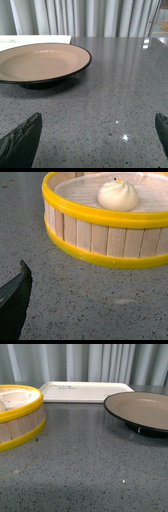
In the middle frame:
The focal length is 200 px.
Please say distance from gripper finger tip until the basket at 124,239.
The straight-line distance between the gripper tips and the basket at 124,239 is 9.9 cm.

